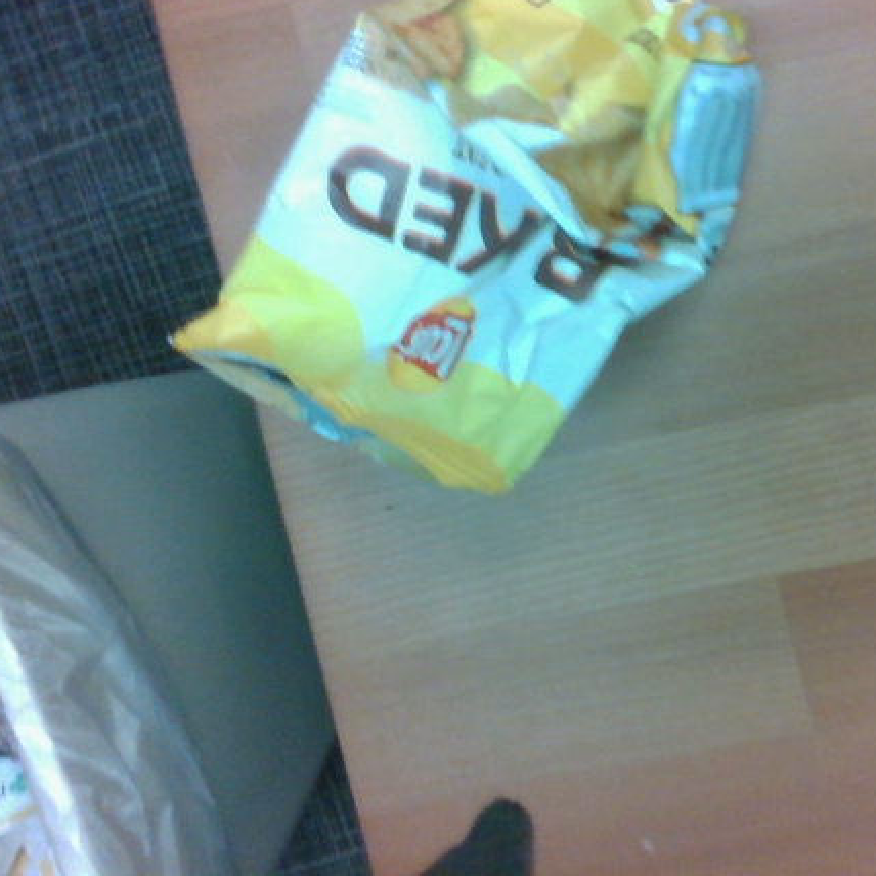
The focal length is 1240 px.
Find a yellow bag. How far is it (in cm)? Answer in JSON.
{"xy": [463, 189], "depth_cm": 29.0}
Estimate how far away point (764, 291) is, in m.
0.318
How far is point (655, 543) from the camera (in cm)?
32.5
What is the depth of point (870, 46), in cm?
31.4
